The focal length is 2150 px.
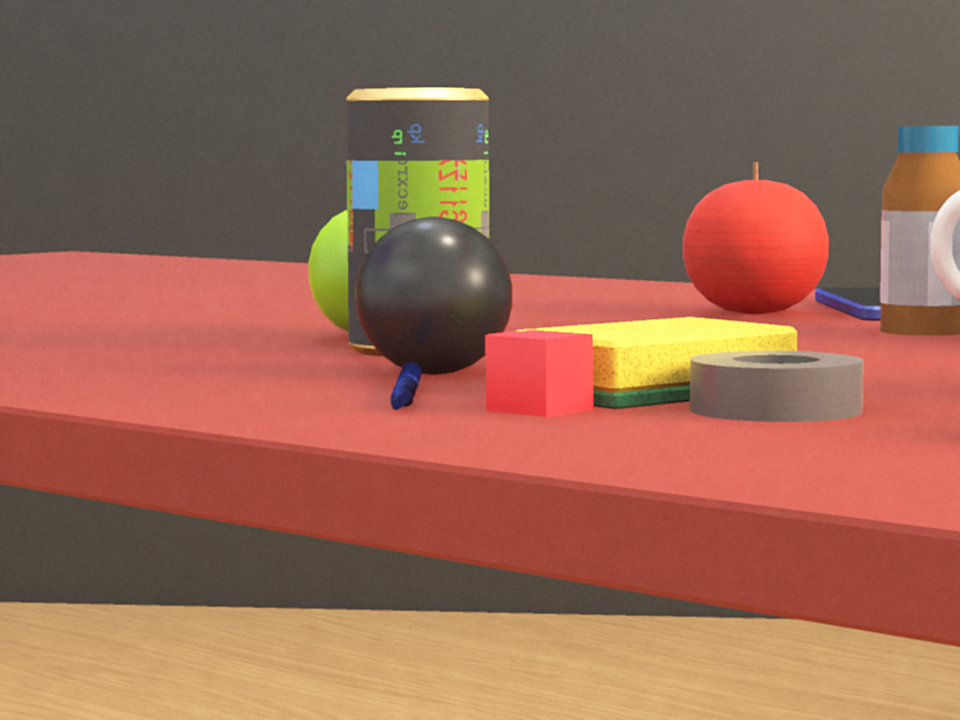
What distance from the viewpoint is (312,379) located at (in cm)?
89.7

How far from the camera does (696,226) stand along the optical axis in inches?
47.06

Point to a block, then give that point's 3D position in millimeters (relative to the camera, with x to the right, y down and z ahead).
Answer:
(539, 372), at (21, 4, 774)

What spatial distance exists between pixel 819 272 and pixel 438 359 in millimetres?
372

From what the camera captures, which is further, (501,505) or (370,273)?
(370,273)

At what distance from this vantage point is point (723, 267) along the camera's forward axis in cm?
118.1

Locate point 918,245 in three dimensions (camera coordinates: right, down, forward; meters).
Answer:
(0.219, -0.057, 1.076)

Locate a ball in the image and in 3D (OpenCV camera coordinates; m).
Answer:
(433, 294), at (-0.019, -0.027, 0.876)

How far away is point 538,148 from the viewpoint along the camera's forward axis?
3.716 meters

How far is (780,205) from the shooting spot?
1.180m

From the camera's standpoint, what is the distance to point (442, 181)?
0.973 meters

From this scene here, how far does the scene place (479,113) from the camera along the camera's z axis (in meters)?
0.985

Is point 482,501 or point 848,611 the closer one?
point 848,611

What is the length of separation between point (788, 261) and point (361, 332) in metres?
0.293

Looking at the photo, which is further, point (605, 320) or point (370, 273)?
point (605, 320)

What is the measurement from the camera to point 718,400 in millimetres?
768

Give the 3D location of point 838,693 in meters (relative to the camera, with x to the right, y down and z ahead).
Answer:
(0.542, 0.504, 3.252)

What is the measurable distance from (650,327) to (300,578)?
304.6cm

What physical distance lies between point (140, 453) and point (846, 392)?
0.824ft
